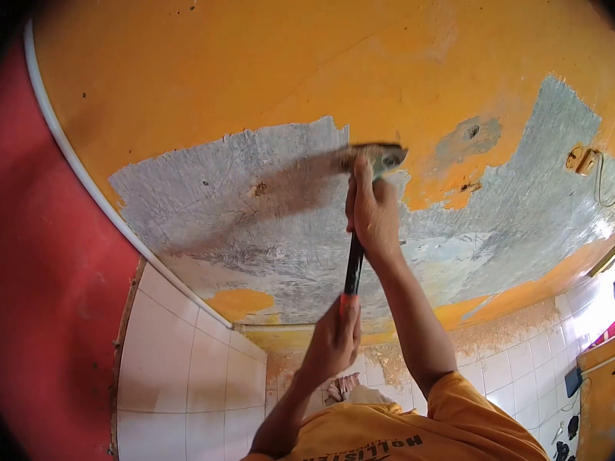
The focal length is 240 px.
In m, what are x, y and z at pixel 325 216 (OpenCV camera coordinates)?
(0.032, -0.025, 0.431)

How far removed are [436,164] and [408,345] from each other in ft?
0.944

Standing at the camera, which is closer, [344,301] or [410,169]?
[344,301]

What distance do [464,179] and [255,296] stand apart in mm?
663

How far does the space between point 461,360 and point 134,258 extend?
1.900m

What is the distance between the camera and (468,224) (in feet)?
1.468

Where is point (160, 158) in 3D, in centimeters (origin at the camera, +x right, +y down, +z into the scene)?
(-23.1, -11.4, 30.8)

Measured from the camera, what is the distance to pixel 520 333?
1.221m

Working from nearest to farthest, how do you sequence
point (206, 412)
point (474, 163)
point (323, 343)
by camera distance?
1. point (323, 343)
2. point (474, 163)
3. point (206, 412)

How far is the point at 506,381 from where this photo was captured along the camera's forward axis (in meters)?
1.022

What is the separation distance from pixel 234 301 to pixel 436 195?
0.680 metres

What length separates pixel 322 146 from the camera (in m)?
0.311

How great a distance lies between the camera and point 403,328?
1.010 feet

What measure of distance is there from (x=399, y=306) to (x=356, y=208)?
0.150 m

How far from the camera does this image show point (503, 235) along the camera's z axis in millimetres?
485

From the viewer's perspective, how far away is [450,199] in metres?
0.386

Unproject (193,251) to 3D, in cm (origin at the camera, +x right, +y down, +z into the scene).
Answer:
(-26.8, 4.7, 51.1)

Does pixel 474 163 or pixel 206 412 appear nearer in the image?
pixel 474 163

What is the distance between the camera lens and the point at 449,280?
68.7cm

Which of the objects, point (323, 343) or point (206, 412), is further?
point (206, 412)

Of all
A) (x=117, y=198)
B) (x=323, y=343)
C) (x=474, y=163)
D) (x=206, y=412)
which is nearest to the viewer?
(x=323, y=343)

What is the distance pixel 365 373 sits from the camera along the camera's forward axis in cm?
133.5

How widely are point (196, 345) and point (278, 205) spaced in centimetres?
60.1
